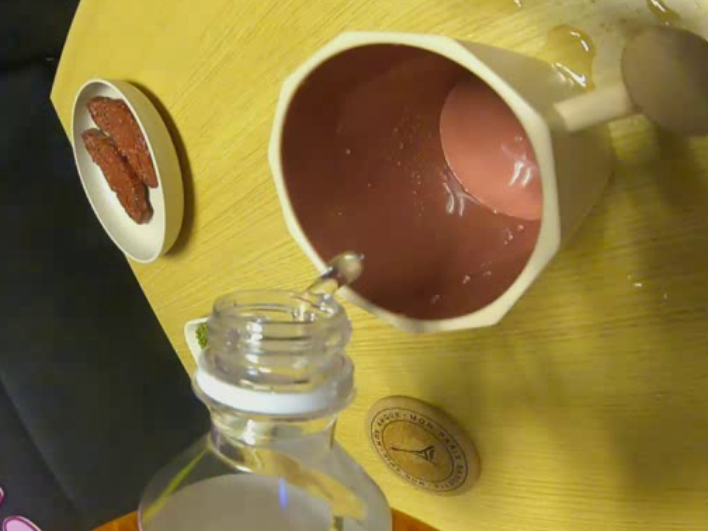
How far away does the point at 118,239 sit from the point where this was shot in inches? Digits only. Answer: 17.3
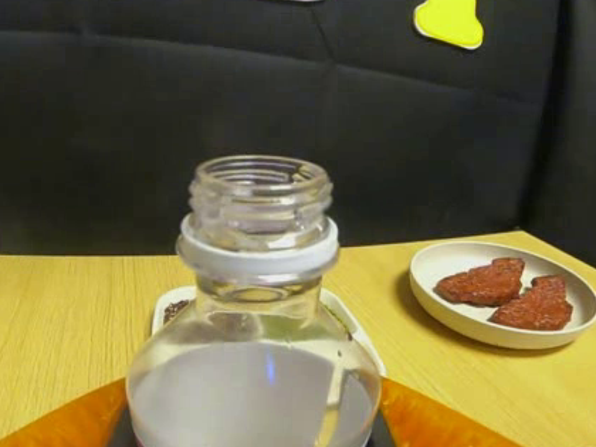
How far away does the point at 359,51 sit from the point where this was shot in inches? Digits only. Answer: 23.3
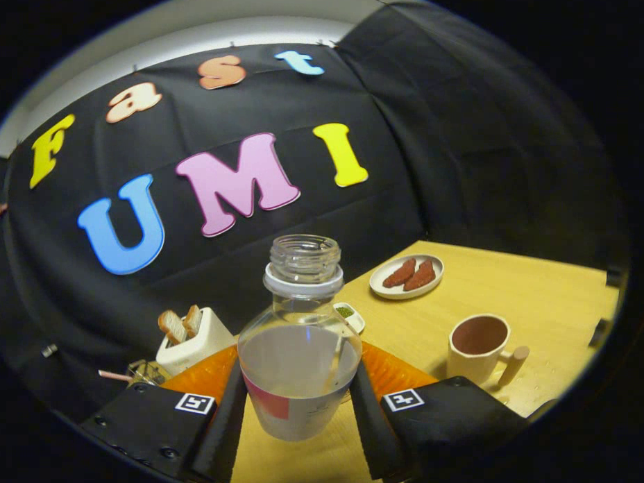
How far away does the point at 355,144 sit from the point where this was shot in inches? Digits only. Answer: 34.9
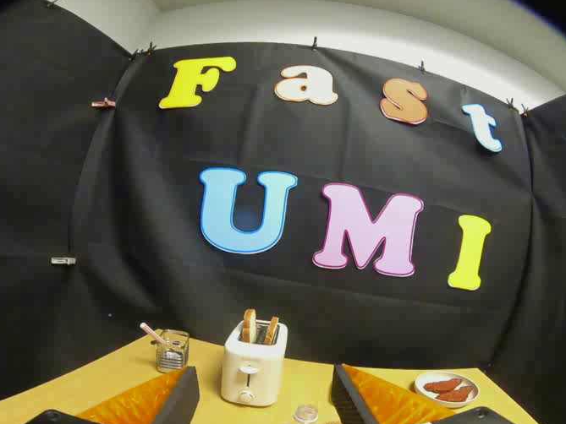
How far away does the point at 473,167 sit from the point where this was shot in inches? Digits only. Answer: 37.2
